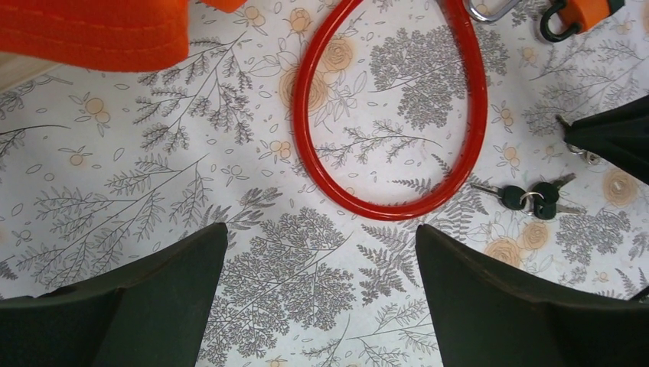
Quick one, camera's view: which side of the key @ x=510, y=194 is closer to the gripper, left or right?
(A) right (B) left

B

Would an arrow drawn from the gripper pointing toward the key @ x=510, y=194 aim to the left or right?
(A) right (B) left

A

